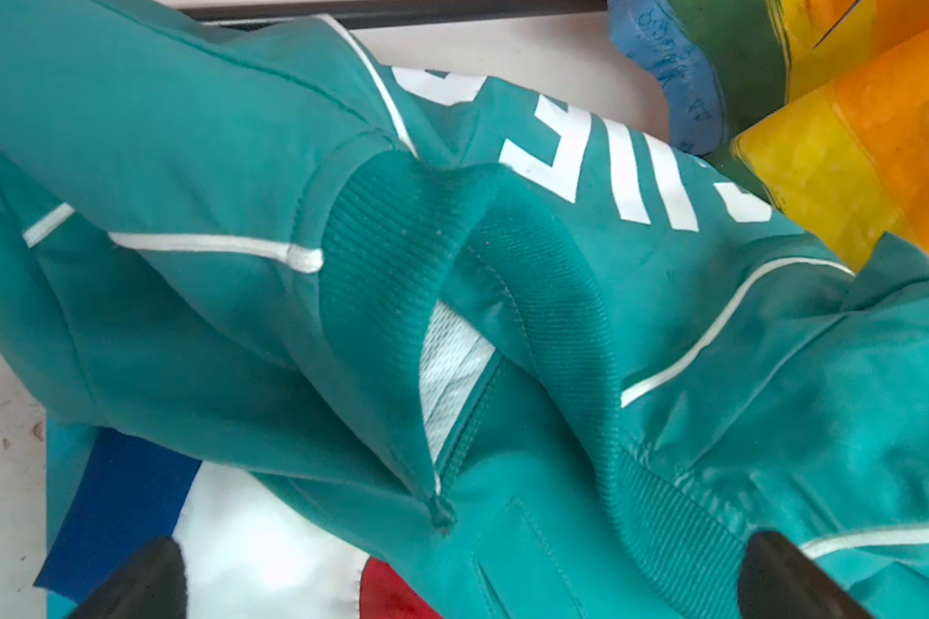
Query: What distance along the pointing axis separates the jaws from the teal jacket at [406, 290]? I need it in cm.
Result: ~4.4 cm.
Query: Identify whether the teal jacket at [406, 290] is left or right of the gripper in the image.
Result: Left.
